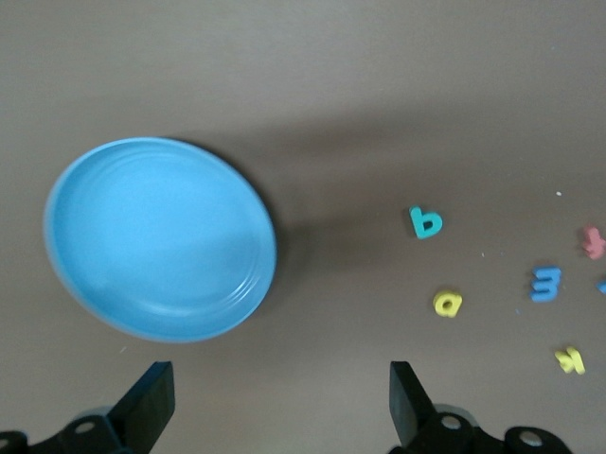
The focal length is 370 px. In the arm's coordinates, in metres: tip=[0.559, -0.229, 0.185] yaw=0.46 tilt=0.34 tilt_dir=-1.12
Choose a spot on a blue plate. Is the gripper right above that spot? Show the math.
Blue plate: at (160, 236)
Where the gripper would land: (294, 214)
Offset right in the picture ≈ -0.122 m
Offset up in the picture ≈ -0.014 m
Picture right, in the arm's axes = (cos(yaw), sin(yaw)) = (cos(0.46), sin(0.46)) = (0.896, 0.444)
Picture up, in the arm's axes = (-sin(yaw), cos(yaw)) = (-0.444, 0.896)
Move = offset right × picture right + offset up × picture up = -0.122 × (0.896, 0.444) + (-0.014) × (-0.444, 0.896) = (-0.103, -0.067) m
New position = tip + move = (0.559, -0.229) + (-0.103, -0.067) = (0.456, -0.296) m
Length of the move = √((-0.103)² + (-0.067)²) = 0.123 m
Lined up (within 0.02 m)? 0.123 ≥ 0.02, so no
